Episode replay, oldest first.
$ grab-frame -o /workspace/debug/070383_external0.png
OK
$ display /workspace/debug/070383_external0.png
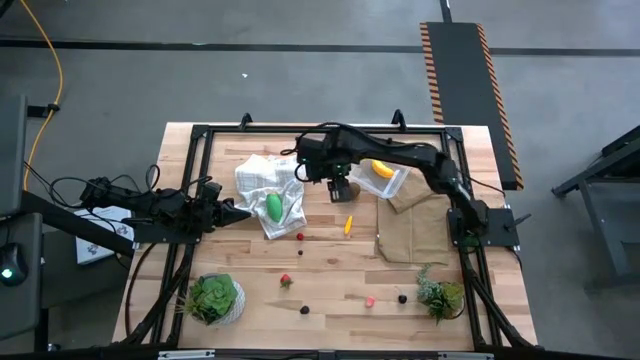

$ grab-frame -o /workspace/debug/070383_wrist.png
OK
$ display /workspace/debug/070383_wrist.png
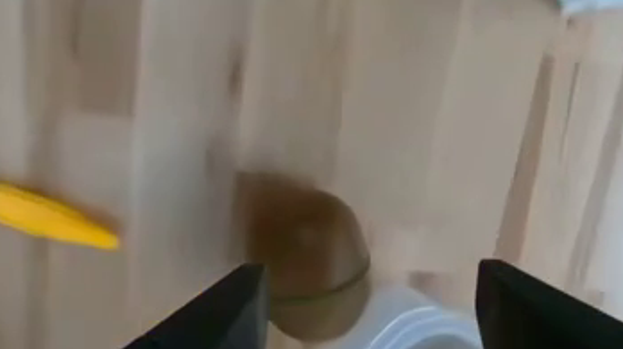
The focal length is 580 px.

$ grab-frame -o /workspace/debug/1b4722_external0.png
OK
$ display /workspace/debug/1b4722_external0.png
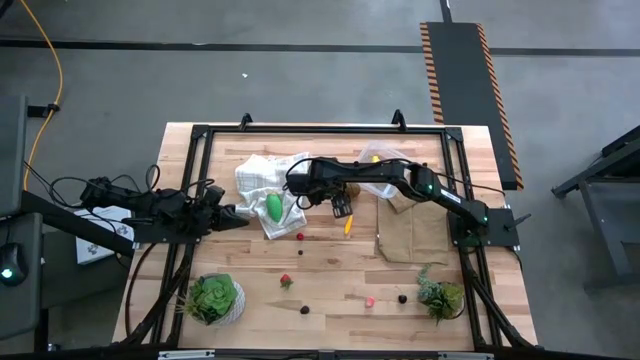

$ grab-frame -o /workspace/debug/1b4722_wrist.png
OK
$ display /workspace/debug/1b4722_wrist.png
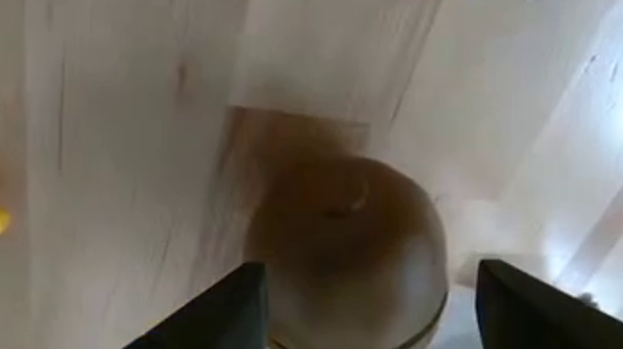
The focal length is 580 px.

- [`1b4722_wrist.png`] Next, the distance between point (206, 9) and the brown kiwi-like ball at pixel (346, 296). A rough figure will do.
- 3 inches
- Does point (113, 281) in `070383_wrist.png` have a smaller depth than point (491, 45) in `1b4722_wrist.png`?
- No
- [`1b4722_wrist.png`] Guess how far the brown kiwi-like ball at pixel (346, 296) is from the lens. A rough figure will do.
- 5 inches
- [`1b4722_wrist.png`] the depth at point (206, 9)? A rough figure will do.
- 5 inches
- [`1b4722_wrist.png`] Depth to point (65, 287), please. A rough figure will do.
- 7 inches
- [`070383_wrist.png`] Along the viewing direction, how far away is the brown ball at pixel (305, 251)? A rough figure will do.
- 9 inches
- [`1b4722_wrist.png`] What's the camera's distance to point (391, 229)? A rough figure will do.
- 5 inches
